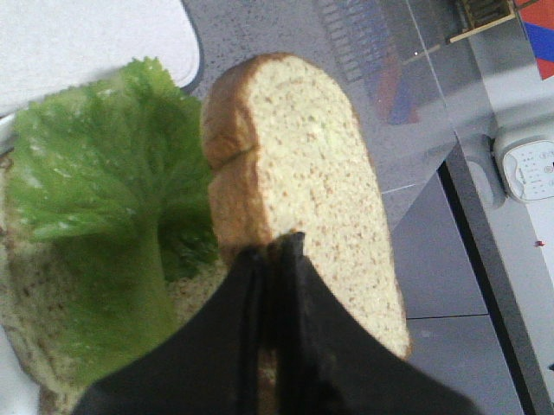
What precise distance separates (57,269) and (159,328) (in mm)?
46

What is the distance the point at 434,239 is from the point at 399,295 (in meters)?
0.85

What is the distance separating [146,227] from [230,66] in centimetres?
18.4

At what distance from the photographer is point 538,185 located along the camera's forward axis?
1114mm

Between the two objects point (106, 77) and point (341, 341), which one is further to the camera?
point (106, 77)

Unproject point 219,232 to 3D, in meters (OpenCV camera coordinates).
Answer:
(-0.018, 0.013, 0.130)

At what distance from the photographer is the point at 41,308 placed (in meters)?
0.16

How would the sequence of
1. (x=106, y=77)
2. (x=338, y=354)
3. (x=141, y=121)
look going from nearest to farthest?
1. (x=338, y=354)
2. (x=141, y=121)
3. (x=106, y=77)

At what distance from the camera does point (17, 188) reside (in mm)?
160

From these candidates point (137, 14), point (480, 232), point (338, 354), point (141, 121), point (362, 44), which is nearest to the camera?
point (338, 354)

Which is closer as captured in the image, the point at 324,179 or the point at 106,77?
the point at 324,179

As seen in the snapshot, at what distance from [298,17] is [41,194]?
0.35 m

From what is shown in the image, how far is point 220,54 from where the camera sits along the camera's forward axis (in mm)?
322

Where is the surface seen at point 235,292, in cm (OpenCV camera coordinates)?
(-0.9, 2.3, 9.5)

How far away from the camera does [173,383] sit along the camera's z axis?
5.9 centimetres

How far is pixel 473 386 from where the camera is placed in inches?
40.67

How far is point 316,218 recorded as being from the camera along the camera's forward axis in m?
0.14

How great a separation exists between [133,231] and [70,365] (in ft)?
0.18

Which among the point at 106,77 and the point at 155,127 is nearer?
the point at 155,127

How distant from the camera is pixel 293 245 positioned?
122mm

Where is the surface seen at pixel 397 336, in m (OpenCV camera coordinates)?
(0.049, 0.061, 0.175)

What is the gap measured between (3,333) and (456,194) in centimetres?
90.4

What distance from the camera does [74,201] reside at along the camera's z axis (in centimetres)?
17.1
